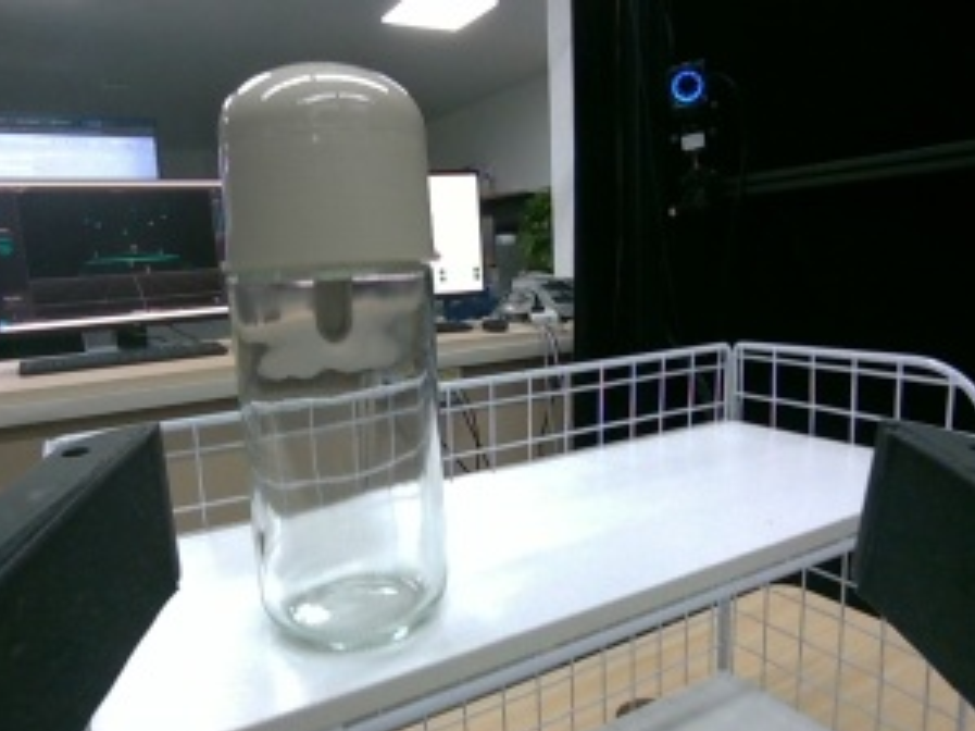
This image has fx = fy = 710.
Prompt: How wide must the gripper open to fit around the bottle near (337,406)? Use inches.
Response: 2.2 inches

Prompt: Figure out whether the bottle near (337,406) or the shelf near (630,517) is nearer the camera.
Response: The bottle

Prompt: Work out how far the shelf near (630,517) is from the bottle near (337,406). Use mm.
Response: 164 millimetres

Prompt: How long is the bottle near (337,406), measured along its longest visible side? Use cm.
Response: 16.3 centimetres

